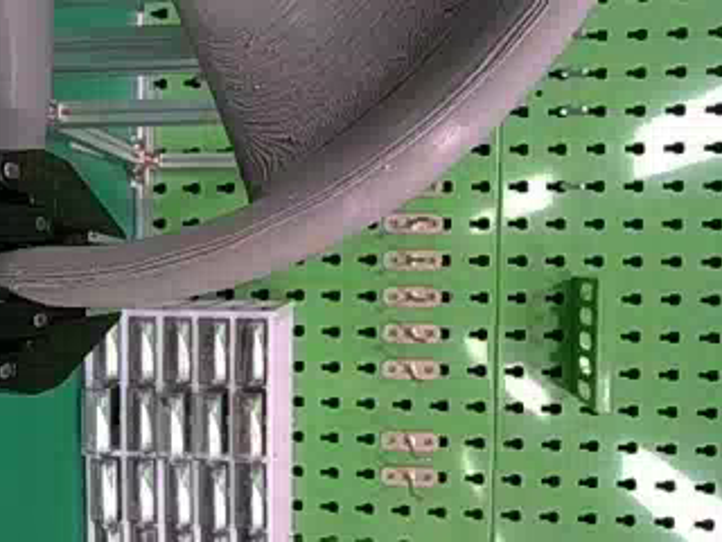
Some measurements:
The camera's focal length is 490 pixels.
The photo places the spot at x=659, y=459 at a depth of 26.8 inches.
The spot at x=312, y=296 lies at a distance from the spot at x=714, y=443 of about 22.3 inches.
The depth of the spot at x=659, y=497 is 26.8 inches.
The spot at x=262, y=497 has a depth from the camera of 20.8 inches.
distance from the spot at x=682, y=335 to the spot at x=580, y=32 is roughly 16.5 inches
